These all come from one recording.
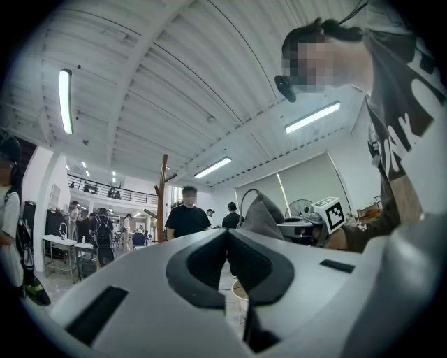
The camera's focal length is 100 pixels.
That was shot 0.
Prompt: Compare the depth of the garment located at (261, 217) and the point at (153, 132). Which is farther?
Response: point at (153, 132)

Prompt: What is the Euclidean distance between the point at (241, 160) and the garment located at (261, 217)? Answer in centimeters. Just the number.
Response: 302

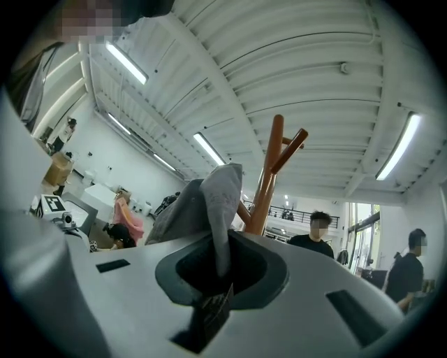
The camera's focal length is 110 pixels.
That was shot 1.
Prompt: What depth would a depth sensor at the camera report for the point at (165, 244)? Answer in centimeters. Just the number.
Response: 7

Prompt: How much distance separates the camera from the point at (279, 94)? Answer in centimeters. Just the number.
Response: 101

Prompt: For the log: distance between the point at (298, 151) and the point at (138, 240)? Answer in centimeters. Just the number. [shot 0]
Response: 564

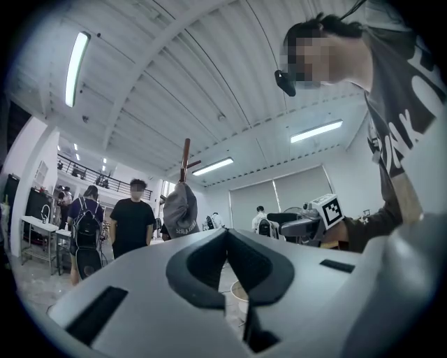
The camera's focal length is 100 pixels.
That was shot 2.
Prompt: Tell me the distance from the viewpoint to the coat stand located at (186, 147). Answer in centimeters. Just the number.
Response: 60

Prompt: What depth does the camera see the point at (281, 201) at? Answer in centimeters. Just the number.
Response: 322

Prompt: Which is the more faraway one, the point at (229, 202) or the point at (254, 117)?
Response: point at (229, 202)

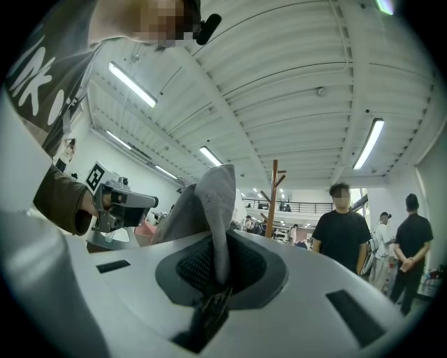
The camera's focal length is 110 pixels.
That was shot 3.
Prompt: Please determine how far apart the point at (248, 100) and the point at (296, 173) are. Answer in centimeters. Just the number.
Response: 229

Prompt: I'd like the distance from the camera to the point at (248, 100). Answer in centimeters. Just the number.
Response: 136

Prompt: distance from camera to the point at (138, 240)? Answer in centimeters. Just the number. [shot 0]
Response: 237

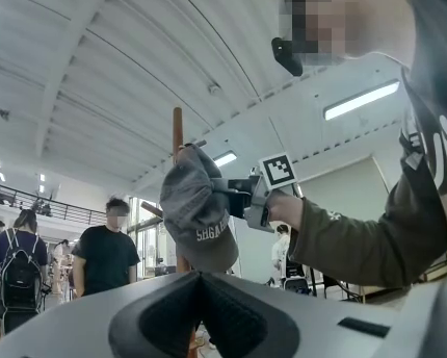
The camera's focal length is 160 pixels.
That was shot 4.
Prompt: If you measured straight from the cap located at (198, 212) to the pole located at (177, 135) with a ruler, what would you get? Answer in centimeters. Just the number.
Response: 32

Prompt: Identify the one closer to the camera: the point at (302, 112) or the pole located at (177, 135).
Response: pole located at (177, 135)

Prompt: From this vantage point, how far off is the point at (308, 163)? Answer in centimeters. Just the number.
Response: 334

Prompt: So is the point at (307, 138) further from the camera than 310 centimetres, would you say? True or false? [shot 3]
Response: False.

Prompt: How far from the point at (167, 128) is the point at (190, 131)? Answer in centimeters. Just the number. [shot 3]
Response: 72

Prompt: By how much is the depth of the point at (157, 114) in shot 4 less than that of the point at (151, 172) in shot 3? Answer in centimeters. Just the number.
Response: 271

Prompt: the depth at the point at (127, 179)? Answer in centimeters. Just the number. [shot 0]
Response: 473

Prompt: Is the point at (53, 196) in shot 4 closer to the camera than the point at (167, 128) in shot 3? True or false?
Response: False.

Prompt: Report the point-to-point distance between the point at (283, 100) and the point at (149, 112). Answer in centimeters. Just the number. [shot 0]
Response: 225

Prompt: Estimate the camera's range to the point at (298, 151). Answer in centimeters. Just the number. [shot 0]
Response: 289

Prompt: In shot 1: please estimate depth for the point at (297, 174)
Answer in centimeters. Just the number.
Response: 212

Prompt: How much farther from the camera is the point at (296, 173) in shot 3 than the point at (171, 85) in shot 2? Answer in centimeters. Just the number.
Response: 148

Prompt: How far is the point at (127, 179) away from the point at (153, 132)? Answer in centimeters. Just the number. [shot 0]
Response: 521

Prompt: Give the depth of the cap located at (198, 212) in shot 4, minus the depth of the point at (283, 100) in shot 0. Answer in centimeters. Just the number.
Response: -119

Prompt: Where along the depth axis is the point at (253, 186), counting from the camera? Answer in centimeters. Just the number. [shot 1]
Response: 330

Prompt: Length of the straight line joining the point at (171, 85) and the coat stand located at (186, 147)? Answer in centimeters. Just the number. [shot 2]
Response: 132

